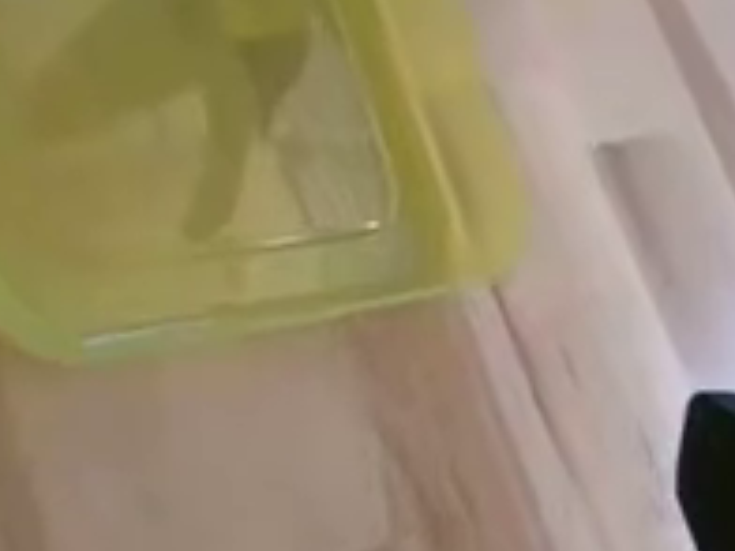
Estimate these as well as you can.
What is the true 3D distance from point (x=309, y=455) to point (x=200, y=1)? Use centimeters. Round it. 11
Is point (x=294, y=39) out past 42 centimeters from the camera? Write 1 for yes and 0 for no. 0
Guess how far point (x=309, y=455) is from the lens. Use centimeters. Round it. 26
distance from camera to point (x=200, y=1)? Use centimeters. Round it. 28
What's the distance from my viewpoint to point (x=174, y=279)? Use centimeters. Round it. 26
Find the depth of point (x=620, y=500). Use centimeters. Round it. 30
